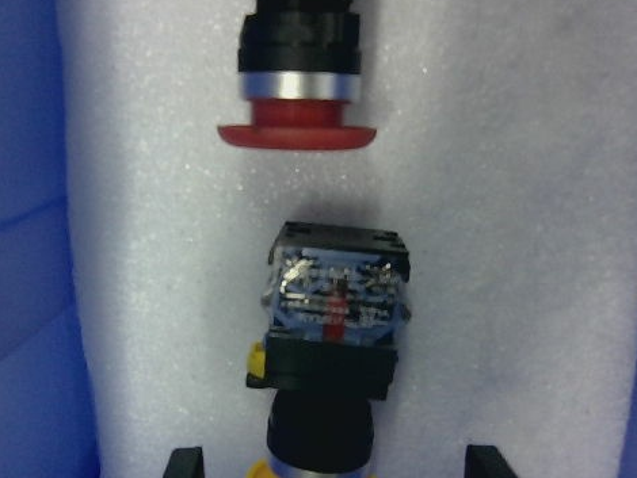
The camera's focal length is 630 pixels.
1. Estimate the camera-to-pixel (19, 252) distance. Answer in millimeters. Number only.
156
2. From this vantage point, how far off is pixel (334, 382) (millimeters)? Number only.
157
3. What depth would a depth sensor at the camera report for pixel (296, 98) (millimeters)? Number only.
141
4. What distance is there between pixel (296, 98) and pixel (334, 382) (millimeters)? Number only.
70
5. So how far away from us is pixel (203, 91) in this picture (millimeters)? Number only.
171
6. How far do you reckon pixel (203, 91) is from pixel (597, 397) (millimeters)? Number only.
145
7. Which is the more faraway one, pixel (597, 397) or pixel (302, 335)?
pixel (597, 397)
